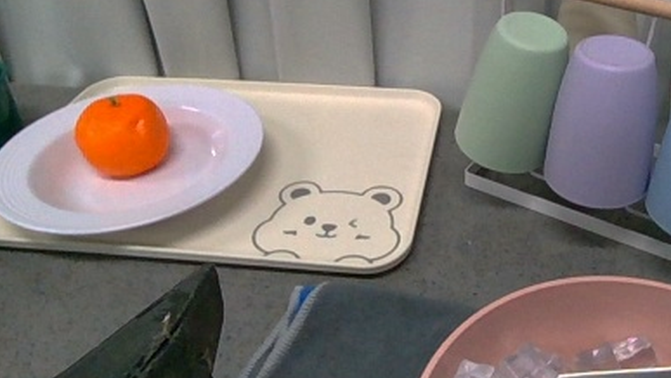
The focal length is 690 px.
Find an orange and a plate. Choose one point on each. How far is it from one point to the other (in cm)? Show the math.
Orange: at (123, 136), depth ≈ 57.5 cm
Plate: at (42, 184), depth ≈ 56.8 cm
Offset across the image ≈ 7.7 cm
Depth offset = 57.5 - 56.8 = 0.7 cm
Distance = √(offset across the image² + depth offset²) = √(7.7² + 0.7²) = 7.7 cm
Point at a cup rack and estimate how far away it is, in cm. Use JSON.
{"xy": [631, 228], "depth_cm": 52.9}
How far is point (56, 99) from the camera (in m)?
0.748
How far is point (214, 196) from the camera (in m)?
0.585
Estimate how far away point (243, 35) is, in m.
0.728
